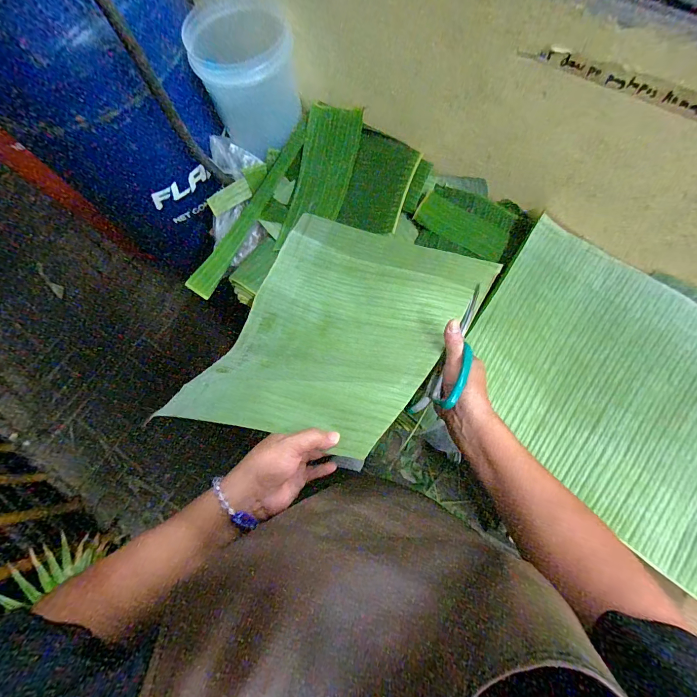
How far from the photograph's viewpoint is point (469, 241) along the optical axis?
600 millimetres

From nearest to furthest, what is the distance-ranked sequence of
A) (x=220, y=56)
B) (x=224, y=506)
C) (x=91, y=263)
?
(x=224, y=506) → (x=220, y=56) → (x=91, y=263)

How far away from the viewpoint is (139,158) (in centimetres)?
61.5

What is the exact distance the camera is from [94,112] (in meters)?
0.531

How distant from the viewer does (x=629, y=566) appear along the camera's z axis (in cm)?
29.3

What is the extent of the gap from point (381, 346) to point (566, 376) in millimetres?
305

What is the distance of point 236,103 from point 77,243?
36.2cm

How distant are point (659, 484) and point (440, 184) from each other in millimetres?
591

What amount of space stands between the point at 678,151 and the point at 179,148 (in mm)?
741

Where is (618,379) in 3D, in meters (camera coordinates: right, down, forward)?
(0.417, 0.048, 0.549)

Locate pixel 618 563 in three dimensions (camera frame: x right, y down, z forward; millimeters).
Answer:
(225, 180, 296)

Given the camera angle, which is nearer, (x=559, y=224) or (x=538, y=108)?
(x=538, y=108)

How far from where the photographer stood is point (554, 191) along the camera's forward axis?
543mm

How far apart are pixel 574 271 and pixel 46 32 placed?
0.818 metres

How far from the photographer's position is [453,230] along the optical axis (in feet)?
1.996

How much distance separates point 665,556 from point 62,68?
1.078 m

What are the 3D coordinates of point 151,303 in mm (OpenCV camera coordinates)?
(-428, -97, 771)

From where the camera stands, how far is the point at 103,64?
50.2 cm

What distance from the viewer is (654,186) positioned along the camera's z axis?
0.455 m

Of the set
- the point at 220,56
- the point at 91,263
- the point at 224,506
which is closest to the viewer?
the point at 224,506

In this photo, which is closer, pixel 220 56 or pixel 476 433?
pixel 476 433

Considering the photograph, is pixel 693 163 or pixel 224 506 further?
pixel 693 163

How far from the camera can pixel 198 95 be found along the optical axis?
1.946 ft
